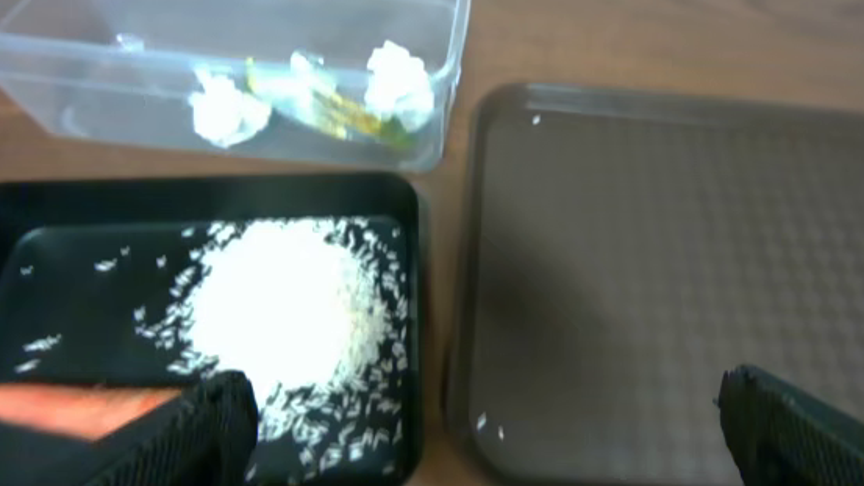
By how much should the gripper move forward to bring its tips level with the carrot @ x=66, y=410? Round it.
0.12 meters.
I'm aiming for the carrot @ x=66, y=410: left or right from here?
Left.
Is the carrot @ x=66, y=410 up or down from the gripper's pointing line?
Down.
